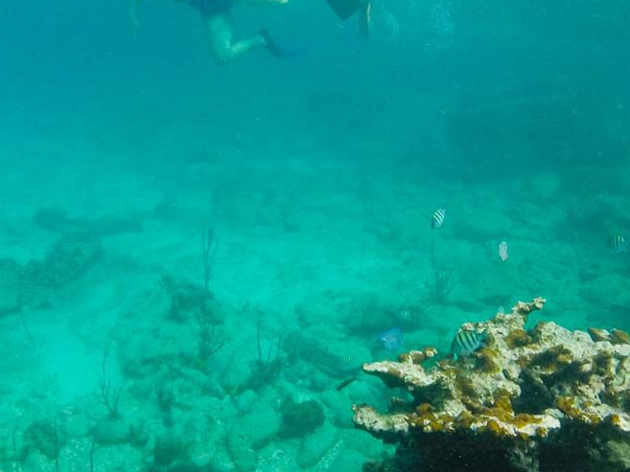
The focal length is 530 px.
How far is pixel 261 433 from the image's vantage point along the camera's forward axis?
27.2 ft

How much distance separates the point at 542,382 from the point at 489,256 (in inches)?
509

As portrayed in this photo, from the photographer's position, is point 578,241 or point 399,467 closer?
point 399,467

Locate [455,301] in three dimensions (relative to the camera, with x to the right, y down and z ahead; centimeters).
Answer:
(357, 166, 1278)

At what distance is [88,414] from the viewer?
29.9 ft

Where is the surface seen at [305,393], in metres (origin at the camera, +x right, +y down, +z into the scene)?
(-0.13, 2.89, 9.46)

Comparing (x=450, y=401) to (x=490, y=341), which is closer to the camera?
(x=450, y=401)

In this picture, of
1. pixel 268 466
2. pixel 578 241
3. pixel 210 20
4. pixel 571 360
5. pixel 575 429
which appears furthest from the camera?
pixel 578 241

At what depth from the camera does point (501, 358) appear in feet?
12.5

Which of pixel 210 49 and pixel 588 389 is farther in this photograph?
pixel 210 49

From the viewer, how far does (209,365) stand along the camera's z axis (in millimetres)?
10387

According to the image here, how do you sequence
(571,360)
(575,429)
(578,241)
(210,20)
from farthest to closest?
(578,241) > (210,20) > (571,360) > (575,429)

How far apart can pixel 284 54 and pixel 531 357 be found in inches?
455

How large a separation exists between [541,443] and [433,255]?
523 inches

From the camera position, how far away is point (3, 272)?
47.6 feet

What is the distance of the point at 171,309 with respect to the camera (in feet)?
41.0

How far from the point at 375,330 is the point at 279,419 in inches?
140

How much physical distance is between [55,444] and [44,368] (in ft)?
9.83

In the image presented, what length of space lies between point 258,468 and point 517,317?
16.4 feet

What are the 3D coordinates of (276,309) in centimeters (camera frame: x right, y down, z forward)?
(-87, 185, 1298)

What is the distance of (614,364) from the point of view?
12.2 feet

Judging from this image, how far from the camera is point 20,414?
9.42 metres

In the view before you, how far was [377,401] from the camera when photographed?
346 inches
